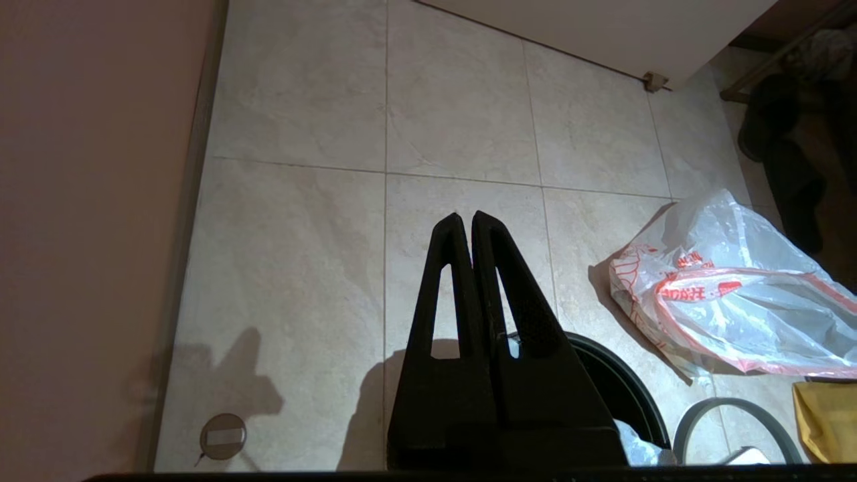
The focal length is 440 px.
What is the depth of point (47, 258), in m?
0.366
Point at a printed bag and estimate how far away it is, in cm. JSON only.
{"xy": [730, 301], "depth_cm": 69.2}
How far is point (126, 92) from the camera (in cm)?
48.8
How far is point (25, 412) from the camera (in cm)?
34.7
